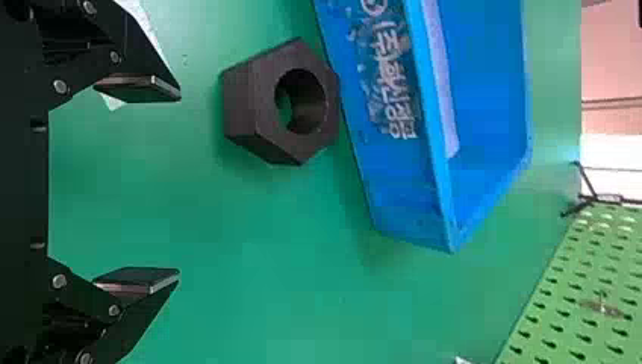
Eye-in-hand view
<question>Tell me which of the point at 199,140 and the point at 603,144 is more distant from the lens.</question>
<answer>the point at 603,144</answer>
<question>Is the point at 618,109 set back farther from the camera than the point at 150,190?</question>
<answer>yes</answer>
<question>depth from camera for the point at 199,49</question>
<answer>roughly 24.8 cm</answer>
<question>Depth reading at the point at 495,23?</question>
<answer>roughly 39.2 cm</answer>
